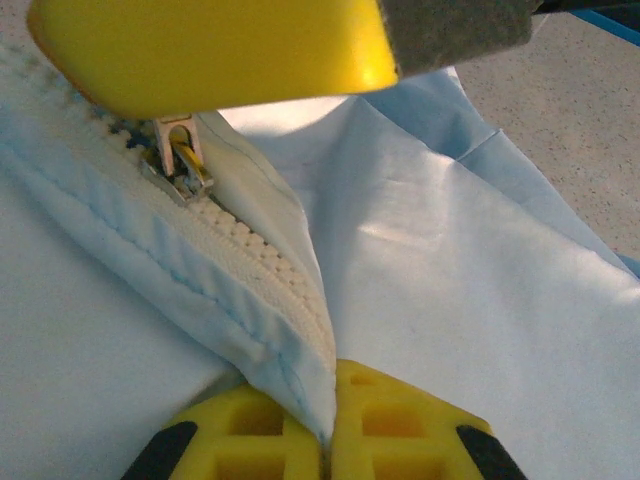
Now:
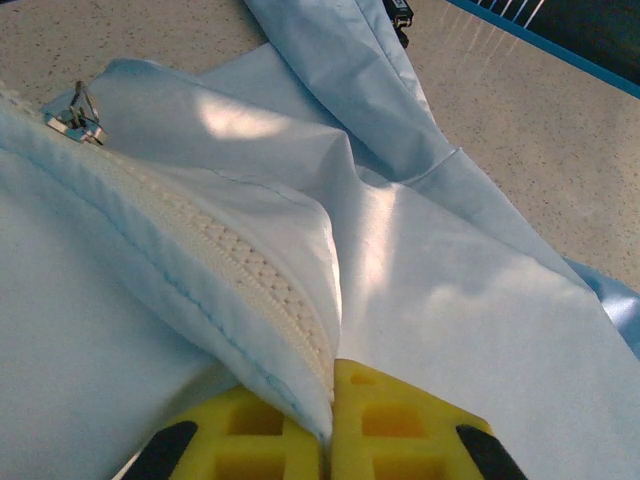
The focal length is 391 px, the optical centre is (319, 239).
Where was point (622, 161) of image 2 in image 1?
out of view
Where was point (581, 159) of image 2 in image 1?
[630, 141]
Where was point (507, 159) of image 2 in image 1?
[548, 143]
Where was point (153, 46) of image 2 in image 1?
hidden
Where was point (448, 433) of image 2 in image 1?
on the gripper
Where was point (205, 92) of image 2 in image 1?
hidden
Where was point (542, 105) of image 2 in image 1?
[584, 81]
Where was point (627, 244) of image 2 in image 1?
out of view
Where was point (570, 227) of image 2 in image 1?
[621, 219]
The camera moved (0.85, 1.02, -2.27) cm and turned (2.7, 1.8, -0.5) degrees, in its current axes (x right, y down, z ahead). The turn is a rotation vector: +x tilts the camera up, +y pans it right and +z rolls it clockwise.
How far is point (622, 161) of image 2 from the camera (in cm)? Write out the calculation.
In image 1: out of view, so can't triangulate
Estimated depth ≈ 38.1 cm
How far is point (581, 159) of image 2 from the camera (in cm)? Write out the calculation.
In image 1: (630, 141)
Lens distortion: small
Without the rotation = (630, 141) rotated by (-2.7, -1.8, 0.5) degrees = (608, 165)
Parallax in x = 608 − 581 = 27 px
Pixels from centre = 608 − 319 = 289 px
Depth = (focal length × move right − pixels from centre × move ahead) / parallax = (391 × 0.85 − 289 × (-2.27)) / 27 = (332.35 − (-656.03)) / 27 = 988.38 / 27 = 36.6 cm
